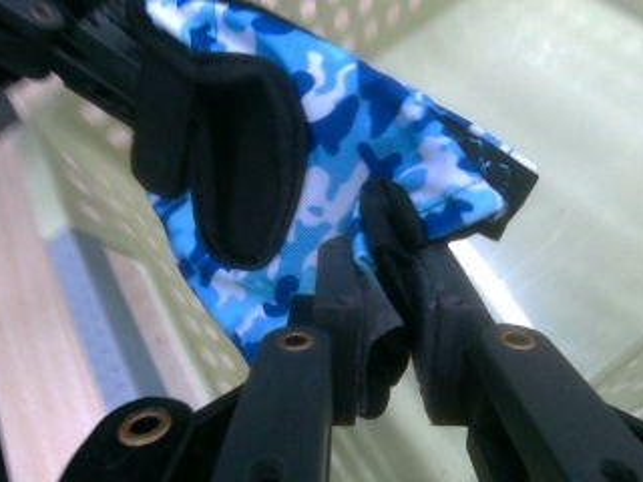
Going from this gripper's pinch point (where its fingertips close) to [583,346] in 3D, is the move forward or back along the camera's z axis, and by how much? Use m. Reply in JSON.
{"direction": "forward", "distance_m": 0.055}

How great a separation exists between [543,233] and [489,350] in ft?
0.475

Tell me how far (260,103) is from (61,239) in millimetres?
88

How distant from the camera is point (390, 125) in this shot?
3.43 inches

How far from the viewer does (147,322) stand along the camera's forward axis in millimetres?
149

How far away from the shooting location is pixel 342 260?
87 mm

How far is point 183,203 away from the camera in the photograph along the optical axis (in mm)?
131

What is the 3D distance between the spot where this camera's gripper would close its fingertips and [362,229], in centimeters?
2.1

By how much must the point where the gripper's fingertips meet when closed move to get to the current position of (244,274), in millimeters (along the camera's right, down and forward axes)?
(-35, 3, 13)

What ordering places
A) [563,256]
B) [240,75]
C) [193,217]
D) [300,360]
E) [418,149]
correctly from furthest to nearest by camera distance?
[563,256] > [193,217] > [240,75] > [418,149] > [300,360]

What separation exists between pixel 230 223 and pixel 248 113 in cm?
3.1

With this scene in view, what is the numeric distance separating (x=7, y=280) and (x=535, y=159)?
29.5 cm

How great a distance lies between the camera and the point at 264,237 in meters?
0.120

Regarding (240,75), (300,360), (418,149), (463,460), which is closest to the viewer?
(300,360)

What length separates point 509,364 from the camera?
0.061 meters

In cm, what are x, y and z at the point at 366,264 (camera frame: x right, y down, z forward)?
(0.9, 0.5, 8.8)

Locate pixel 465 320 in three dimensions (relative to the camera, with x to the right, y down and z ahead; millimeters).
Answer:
(24, 13, 71)

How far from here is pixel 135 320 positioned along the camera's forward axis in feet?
0.467

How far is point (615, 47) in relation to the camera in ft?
0.707

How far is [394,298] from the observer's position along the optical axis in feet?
0.280

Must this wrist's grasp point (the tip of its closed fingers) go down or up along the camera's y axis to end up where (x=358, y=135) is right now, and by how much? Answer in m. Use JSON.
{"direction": "up", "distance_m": 0.030}

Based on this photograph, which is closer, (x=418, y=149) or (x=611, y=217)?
(x=418, y=149)

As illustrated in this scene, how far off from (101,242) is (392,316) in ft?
0.404

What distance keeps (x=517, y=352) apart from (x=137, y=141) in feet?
0.369

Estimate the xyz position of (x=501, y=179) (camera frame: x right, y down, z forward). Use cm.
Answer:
(3.5, -1.2, 8.4)

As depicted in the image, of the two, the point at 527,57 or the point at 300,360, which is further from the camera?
the point at 527,57

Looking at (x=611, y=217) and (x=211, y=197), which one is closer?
(x=211, y=197)
